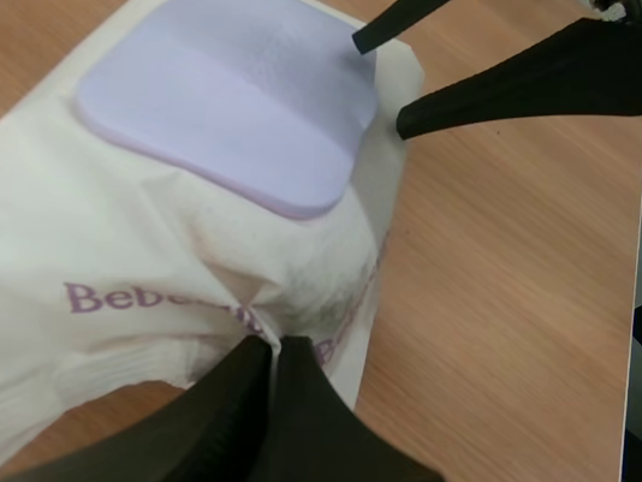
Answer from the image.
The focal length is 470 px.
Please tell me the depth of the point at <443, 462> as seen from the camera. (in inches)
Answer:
7.3 inches.
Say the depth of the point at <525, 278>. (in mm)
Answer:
261 millimetres.
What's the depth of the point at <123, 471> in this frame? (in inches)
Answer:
2.3 inches.
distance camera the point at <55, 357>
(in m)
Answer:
0.121 metres.
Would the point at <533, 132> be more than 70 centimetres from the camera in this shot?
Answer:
Nope.
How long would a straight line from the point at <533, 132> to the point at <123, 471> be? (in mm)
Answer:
365 millimetres.
